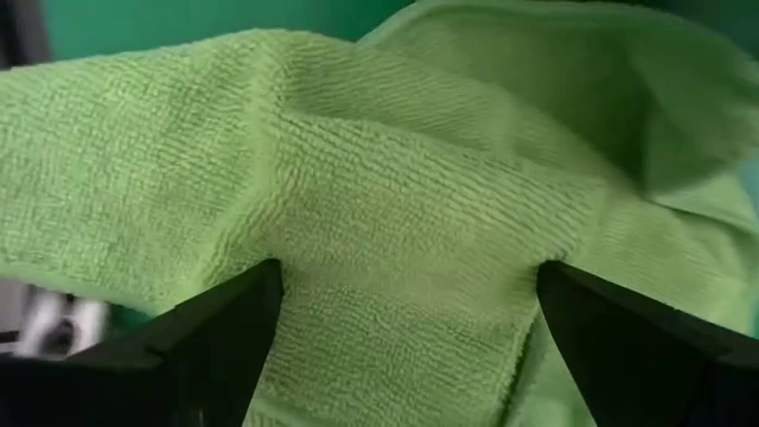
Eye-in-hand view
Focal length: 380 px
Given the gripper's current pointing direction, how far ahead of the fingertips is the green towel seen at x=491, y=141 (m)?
0.020 metres
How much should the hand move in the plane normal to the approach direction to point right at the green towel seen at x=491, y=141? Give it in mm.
23 millimetres right; 36 millimetres up
